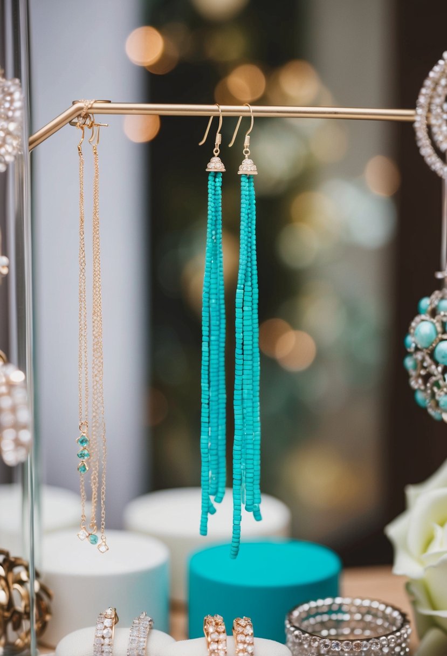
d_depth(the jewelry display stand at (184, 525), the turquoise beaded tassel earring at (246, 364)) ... 9.0 cm
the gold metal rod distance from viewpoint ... 30.9 cm
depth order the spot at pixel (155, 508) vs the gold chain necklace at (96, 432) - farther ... The spot at pixel (155, 508)
